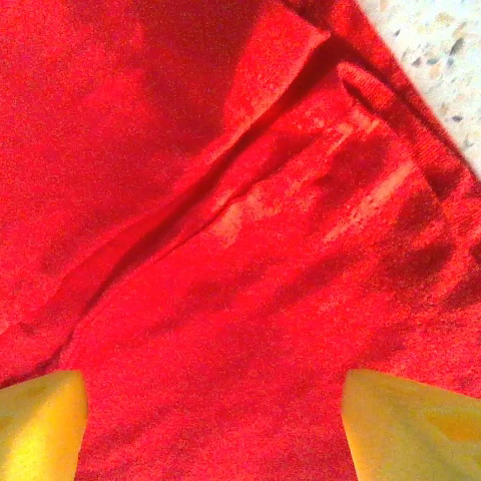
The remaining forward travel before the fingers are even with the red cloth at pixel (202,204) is 5.7 centimeters.
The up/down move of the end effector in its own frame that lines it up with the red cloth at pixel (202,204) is 2.5 centimeters up.
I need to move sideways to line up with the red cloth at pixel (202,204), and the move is 0.3 centimeters to the left.
